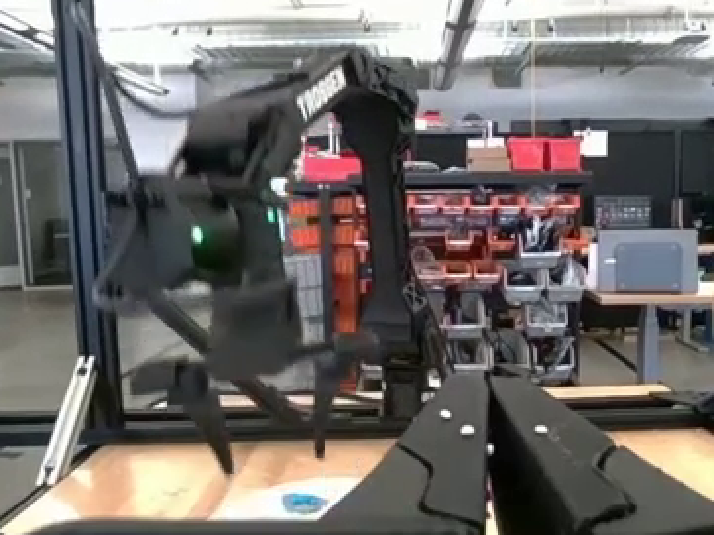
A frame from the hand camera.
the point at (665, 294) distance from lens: 7 feet
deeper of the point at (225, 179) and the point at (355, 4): The point at (355, 4)
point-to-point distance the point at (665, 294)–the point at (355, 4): 11 feet
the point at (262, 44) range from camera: 16 feet
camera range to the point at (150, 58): 16 feet
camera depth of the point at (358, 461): 2 feet
